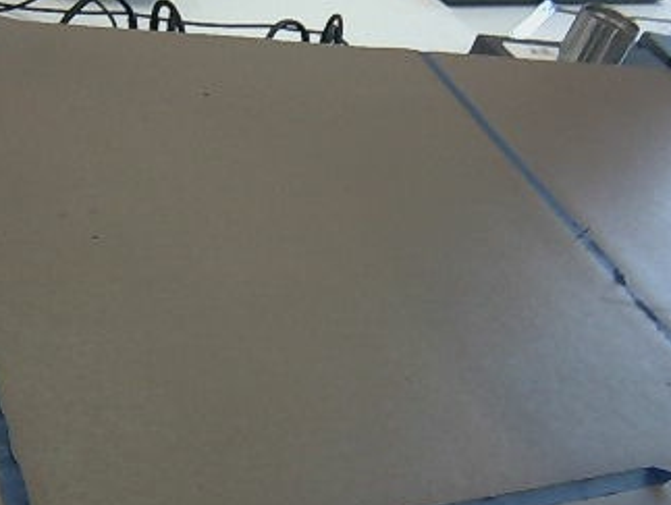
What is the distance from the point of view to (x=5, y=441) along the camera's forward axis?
0.365m

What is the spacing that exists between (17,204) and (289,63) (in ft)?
0.899

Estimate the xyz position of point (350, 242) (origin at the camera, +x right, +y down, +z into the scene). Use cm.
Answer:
(0.8, -0.6, 55.0)

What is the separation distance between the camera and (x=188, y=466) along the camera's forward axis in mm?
389

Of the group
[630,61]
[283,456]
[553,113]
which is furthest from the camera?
[630,61]

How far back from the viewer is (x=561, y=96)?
0.805 metres

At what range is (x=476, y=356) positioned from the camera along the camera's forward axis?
51.1 cm

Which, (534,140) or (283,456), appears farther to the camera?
(534,140)

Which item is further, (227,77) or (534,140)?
(534,140)

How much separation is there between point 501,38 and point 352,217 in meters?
0.453

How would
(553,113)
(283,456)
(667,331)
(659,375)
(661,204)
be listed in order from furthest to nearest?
1. (553,113)
2. (661,204)
3. (667,331)
4. (659,375)
5. (283,456)

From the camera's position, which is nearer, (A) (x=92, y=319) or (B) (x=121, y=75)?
(A) (x=92, y=319)

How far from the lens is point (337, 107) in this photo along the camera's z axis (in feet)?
2.186

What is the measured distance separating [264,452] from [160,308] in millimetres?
91

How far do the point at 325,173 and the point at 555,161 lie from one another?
200 millimetres

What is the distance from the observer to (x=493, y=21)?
3.848ft

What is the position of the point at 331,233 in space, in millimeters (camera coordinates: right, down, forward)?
(-3, -10, 549)

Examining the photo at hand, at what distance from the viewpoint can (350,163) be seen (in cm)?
61.5

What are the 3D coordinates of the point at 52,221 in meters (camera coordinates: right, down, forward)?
(-0.142, -0.016, 0.475)

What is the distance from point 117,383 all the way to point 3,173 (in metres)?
0.149

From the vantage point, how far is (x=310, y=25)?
1.003 meters

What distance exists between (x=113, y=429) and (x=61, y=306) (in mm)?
73

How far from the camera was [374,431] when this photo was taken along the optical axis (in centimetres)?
44.3
